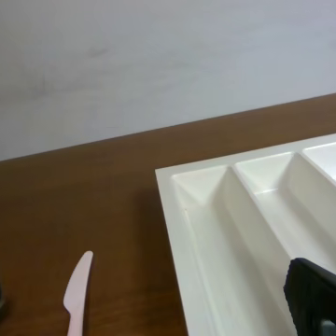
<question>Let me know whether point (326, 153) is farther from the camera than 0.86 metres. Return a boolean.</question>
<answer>false</answer>
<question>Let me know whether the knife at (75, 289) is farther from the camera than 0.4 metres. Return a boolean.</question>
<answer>false</answer>
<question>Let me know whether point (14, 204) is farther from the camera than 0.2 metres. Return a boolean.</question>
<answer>true</answer>
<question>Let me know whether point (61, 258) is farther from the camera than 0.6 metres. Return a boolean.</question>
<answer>false</answer>
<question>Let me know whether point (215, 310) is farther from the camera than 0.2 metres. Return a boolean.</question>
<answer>true</answer>
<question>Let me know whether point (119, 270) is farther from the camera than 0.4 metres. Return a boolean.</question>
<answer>false</answer>
